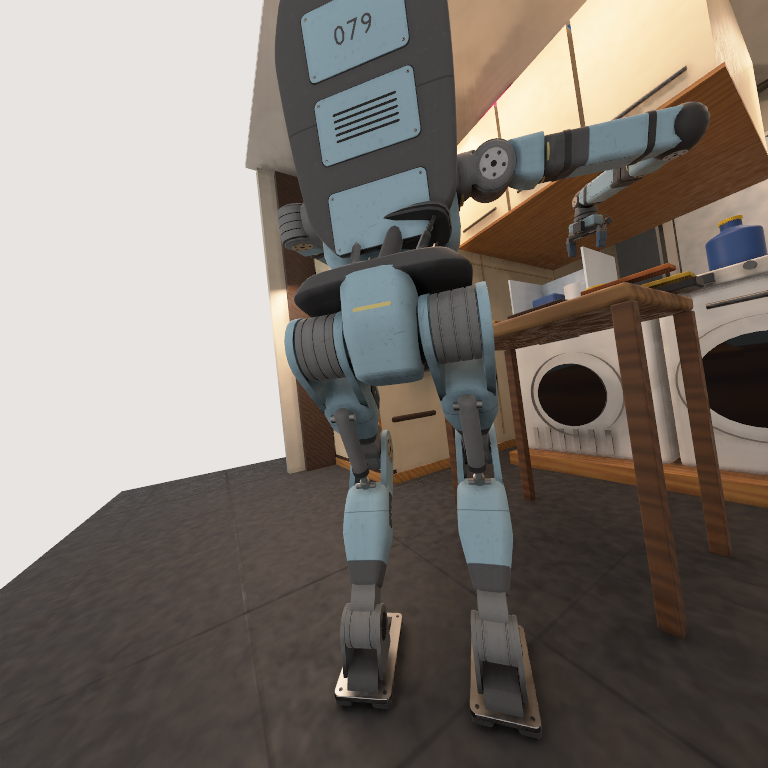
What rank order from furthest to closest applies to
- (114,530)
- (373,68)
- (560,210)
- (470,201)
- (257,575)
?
(470,201) → (560,210) → (114,530) → (257,575) → (373,68)

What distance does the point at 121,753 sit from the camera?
21.98 inches

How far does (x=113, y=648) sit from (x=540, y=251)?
3696 mm

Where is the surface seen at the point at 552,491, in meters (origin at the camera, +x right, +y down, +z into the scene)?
(0.932, 0.594, 1.559)

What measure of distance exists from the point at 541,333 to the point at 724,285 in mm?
1025

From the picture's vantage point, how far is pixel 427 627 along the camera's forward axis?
76.8cm

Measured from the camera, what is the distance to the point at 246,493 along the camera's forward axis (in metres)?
2.199

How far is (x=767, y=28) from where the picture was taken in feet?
6.862

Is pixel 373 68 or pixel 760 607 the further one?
pixel 760 607

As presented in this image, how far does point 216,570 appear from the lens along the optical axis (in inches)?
46.04

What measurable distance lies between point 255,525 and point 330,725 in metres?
1.186

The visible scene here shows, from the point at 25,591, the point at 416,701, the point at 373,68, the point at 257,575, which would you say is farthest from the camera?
the point at 25,591

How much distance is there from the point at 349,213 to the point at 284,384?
2.237m

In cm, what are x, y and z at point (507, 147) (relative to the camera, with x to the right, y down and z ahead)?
(29.8, -57.1, 68.0)

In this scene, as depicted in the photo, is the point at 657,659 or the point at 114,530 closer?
the point at 657,659

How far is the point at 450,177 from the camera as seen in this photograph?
64.4cm

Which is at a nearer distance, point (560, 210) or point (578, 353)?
point (578, 353)

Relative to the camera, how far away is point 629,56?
146.4 centimetres

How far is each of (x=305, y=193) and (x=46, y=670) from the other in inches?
57.92

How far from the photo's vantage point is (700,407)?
921 mm

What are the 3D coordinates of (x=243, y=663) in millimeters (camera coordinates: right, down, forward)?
(-361, 718, 725)

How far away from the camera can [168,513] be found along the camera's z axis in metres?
1.948

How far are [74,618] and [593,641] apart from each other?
63.45 inches
